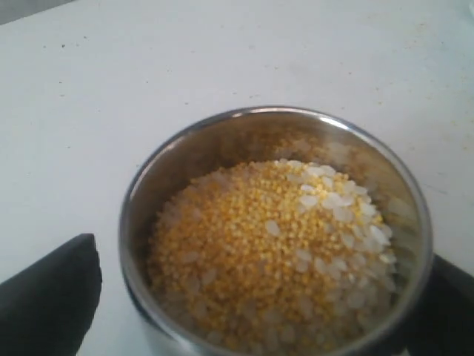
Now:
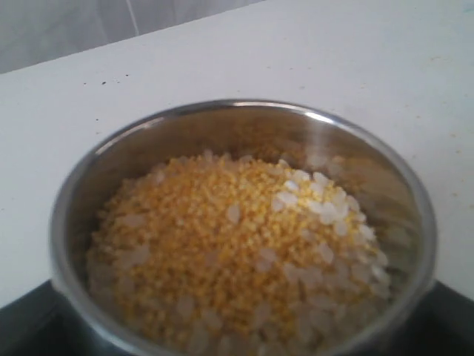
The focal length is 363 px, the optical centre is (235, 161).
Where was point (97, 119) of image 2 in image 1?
[59, 82]
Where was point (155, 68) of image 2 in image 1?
[112, 29]
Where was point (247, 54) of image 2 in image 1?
[202, 14]
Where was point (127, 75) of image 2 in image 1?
[85, 37]
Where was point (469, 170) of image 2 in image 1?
[383, 117]
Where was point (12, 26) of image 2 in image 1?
out of view
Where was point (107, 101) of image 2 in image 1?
[67, 64]
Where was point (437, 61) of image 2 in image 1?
[373, 19]
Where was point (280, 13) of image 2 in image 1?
out of view
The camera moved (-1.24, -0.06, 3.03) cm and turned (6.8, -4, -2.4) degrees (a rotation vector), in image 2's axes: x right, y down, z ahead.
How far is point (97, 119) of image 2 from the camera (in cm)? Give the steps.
Same point in image 1: (59, 82)
Lens distortion: small
Corrected for the turn = (59, 82) rotated by (-6.8, 4, 2.4) degrees = (95, 121)
Parallax in x = 95 - 97 = -2 px, too small to triangulate
Depth by eye ≈ 26.4 cm
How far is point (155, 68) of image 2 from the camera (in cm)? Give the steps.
Same point in image 1: (112, 29)
Lens distortion: small
Corrected for the turn = (112, 29) rotated by (-6.8, 4, 2.4) degrees = (148, 74)
Parallax in x = 148 - 155 = -7 px, too small to triangulate
Depth by eye ≈ 32.5 cm
